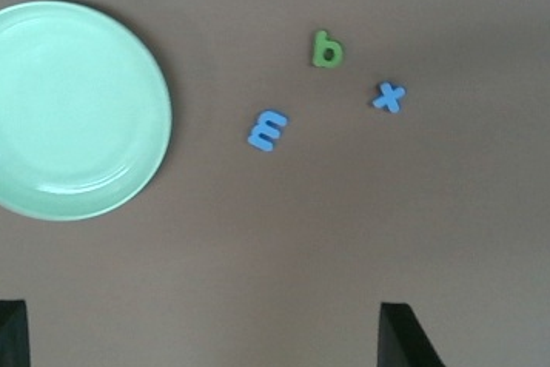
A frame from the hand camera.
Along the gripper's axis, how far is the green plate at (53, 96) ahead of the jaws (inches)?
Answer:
14.8 inches
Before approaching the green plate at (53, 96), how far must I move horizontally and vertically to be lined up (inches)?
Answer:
left 6.2 inches / up 1.7 inches
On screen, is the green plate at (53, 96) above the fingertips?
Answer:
yes
